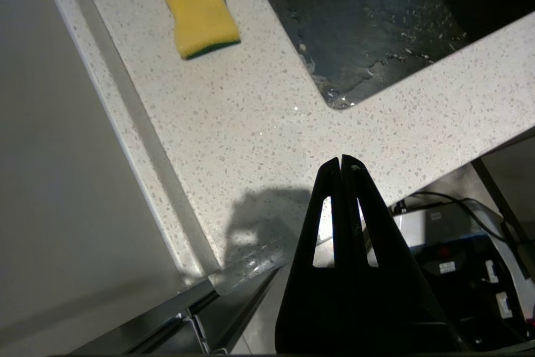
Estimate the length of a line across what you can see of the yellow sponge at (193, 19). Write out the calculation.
Real size: about 5.2 cm
Opposite edges: (174, 25), (228, 11)
Size in the image = sqrt((228 - 174)^2 + (25 - 11)^2) = 56 px
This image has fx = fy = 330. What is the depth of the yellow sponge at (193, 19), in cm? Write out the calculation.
Depth = focal length * real size / size in the image = 330 * 5.2 / 56 = 30.6 cm
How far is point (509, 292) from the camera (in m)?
0.985
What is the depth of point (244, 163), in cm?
30.8
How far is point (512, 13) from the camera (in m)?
0.348
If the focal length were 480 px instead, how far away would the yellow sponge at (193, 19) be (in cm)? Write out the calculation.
Depth = focal length * real size / size in the image = 480 * 5.2 / 56 = 44.6 cm
